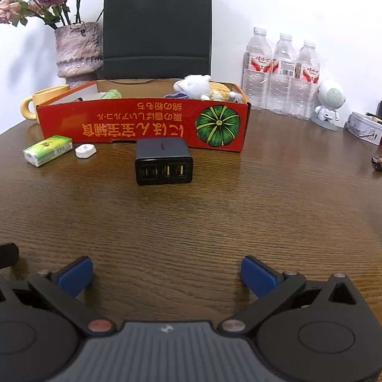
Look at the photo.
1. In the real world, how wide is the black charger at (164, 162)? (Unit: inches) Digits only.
2.3
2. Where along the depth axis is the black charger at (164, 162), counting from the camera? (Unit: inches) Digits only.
8.8
